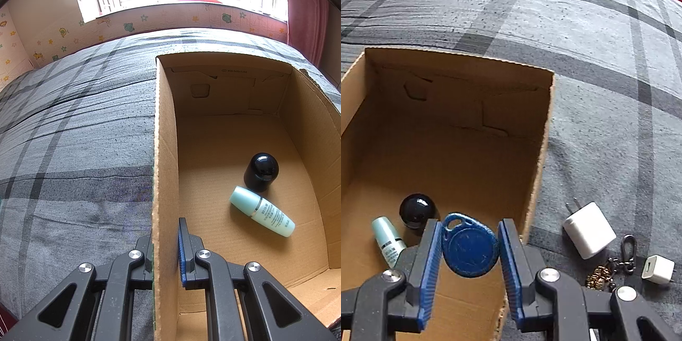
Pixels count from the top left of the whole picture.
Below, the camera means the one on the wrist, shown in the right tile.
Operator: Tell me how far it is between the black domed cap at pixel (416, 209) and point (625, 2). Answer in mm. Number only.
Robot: 692
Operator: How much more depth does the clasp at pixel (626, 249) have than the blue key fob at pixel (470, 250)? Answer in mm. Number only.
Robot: 166
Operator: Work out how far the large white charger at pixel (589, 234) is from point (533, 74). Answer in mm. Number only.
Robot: 173
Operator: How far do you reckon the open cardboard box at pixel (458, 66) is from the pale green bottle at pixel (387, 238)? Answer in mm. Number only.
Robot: 189
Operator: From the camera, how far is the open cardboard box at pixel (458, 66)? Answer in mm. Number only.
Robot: 244
